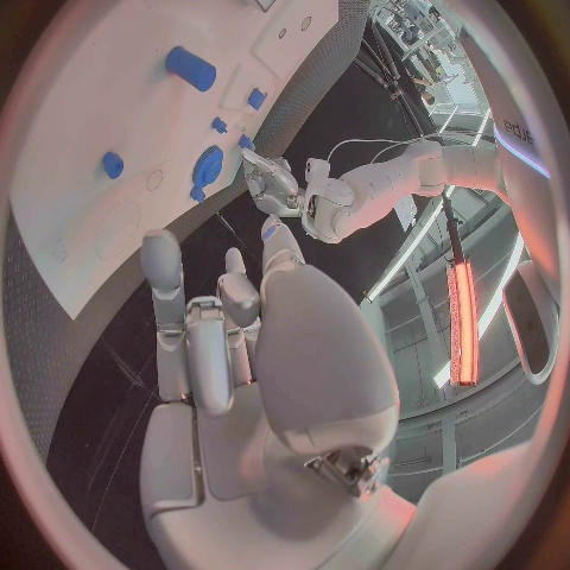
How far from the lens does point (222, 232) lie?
1.008 m

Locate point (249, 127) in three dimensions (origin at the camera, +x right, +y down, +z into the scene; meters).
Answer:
(-0.059, -0.247, 0.252)

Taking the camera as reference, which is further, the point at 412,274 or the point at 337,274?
the point at 412,274

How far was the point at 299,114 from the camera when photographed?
1.402 feet

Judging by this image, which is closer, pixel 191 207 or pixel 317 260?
pixel 191 207

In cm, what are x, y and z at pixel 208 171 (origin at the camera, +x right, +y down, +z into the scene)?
(-11.1, -14.1, 20.9)

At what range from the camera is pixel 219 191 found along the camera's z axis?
35.0 centimetres

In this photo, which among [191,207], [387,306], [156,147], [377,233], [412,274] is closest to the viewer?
[156,147]

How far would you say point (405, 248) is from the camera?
2.104m

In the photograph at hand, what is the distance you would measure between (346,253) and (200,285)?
100.5 cm

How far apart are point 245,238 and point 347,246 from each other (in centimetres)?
74.3

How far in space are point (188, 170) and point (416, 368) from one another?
342.6cm

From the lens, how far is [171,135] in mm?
116

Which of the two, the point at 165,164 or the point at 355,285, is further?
the point at 355,285

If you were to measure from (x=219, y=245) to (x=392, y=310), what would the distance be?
135.97 inches

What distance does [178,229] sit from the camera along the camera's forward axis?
0.278m

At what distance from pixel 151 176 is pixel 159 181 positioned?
0.019m

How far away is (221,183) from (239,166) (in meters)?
0.067

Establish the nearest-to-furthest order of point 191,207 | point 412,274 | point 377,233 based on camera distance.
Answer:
1. point 191,207
2. point 377,233
3. point 412,274

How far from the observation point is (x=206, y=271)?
0.865 meters

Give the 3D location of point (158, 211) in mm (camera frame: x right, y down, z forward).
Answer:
(-172, -83, 178)

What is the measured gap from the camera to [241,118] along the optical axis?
20.5 cm

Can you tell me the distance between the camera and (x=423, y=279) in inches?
93.81
